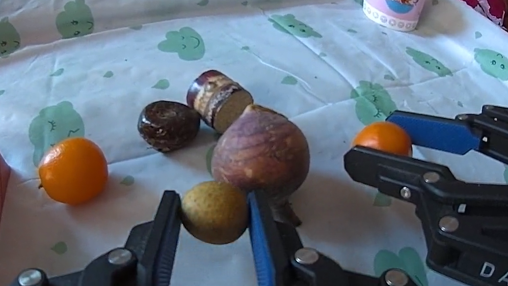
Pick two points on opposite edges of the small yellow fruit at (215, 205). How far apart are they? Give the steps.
Real span ≈ 2.5 cm
Opposite edges: (215, 181), (215, 244)
Span in the image = 244 − 181 = 63 px
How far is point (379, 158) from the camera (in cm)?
11.8
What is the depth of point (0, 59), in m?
0.269
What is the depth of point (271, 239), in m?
0.087
